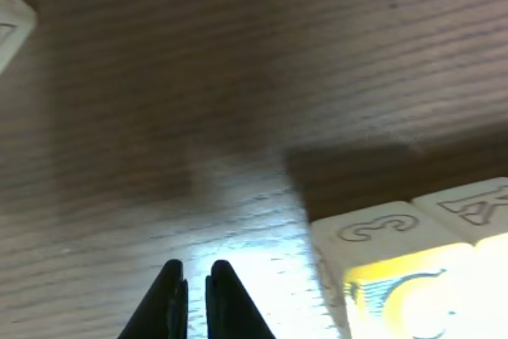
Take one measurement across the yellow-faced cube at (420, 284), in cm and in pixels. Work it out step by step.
True span ≈ 2.8 cm
Endpoints: (344, 303), (467, 273)
Span in pixels = √((467 − 344)² + (303 − 273)²) = 127 px
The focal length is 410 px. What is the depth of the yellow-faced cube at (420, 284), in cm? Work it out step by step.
Depth = focal length × true span ÷ span in pixels = 410 × 2.8 ÷ 127 = 9.0 cm
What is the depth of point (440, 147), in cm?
11.6
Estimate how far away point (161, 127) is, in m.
0.117
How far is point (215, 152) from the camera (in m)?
0.118
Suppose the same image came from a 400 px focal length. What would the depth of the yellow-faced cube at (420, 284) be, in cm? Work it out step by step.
Depth = focal length × true span ÷ span in pixels = 400 × 2.8 ÷ 127 = 8.8 cm
